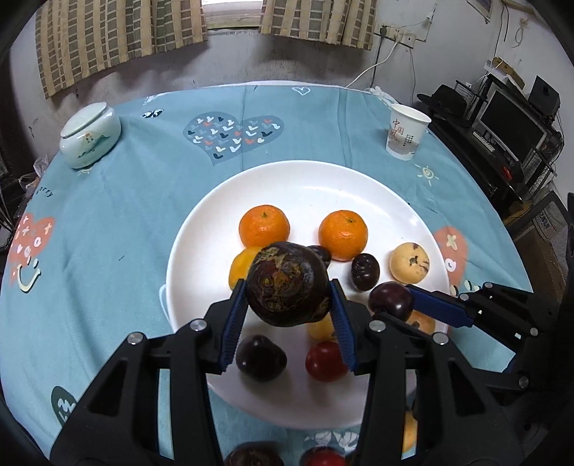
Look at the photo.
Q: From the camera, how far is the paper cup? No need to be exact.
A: 11 inches.
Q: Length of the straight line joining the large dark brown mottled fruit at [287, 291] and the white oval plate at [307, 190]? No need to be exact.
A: 6 inches.
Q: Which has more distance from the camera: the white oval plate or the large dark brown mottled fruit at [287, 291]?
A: The white oval plate.
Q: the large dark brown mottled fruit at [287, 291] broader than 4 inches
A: No.
